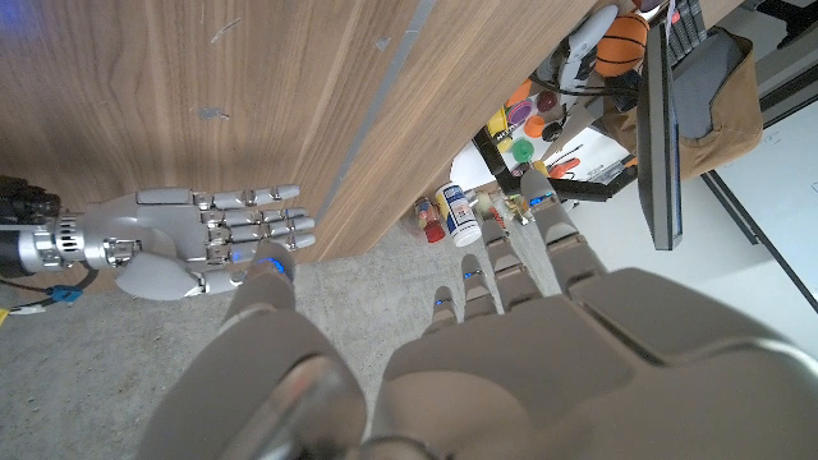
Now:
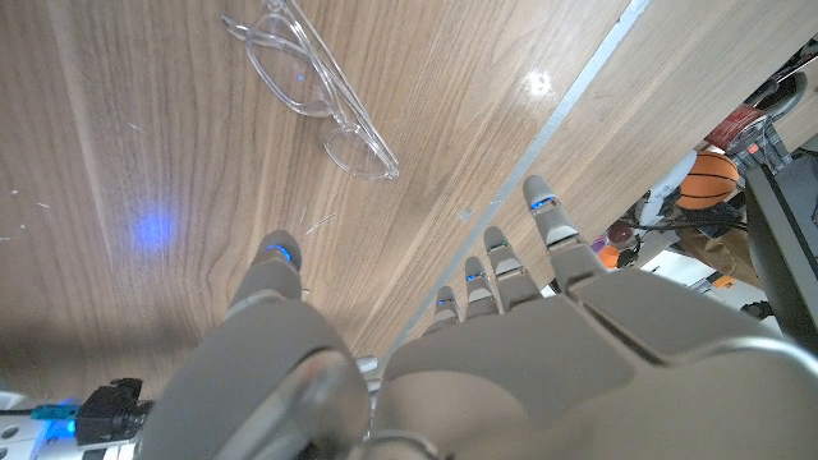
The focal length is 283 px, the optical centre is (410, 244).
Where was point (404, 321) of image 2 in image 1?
[336, 166]
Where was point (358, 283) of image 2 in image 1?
[281, 114]
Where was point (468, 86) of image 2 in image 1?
out of view
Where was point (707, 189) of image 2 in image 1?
[620, 54]
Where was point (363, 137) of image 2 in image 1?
out of view
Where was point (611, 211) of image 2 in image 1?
[526, 62]
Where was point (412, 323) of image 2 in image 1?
[344, 170]
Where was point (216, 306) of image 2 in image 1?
[130, 125]
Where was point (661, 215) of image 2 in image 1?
[578, 78]
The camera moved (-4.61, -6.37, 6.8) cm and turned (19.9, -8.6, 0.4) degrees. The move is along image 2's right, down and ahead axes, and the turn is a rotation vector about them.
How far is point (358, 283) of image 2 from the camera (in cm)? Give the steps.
Match in image 1: (281, 114)
Lens distortion: small, but non-square pixels can throw off triangulation
Depth by eye ≈ 37.6 cm
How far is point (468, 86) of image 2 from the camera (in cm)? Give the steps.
Match in image 1: out of view, so can't triangulate
Depth by eye ≈ 23.9 cm
